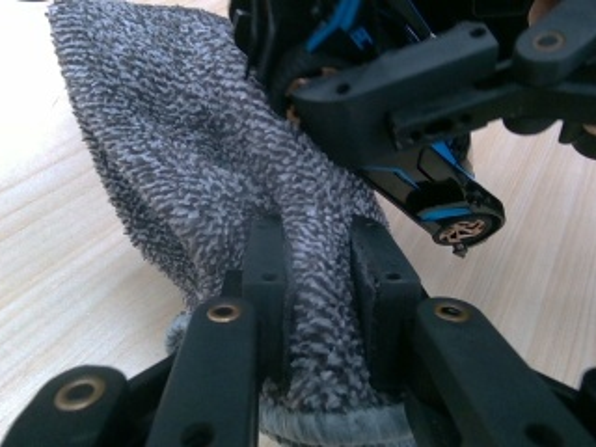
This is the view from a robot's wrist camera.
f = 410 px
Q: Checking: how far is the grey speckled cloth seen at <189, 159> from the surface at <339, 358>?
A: 6.2 centimetres
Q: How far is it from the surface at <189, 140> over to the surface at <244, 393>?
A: 7.5 centimetres
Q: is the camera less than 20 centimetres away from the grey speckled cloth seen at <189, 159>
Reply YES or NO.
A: YES
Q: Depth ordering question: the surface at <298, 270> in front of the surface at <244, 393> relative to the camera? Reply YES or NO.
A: NO
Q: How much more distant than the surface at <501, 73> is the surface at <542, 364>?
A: 14.4 centimetres
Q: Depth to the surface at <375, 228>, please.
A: 9.5 centimetres
